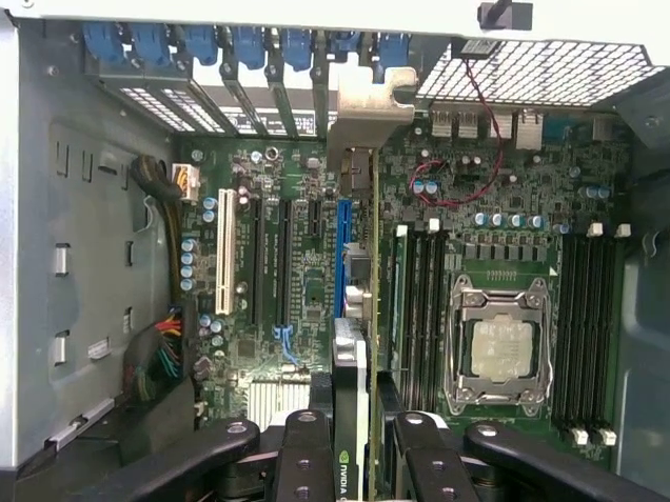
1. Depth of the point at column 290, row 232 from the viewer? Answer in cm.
29.5 cm
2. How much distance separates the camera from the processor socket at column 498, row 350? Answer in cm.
29.5 cm
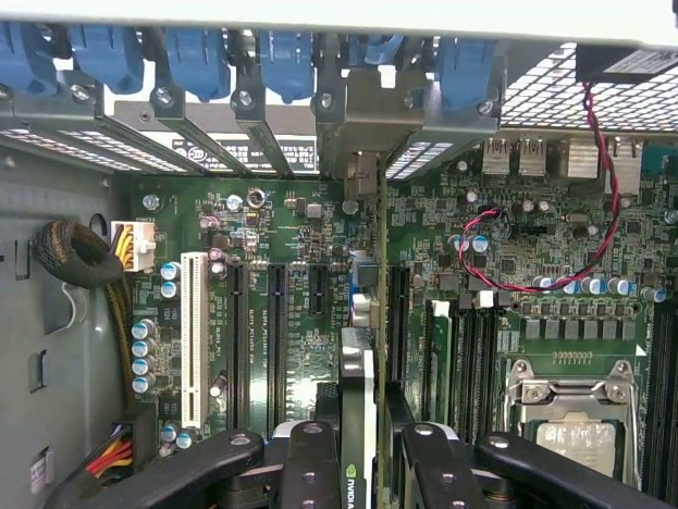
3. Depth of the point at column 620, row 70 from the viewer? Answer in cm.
8.6 cm
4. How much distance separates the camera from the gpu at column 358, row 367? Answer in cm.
13.4 cm
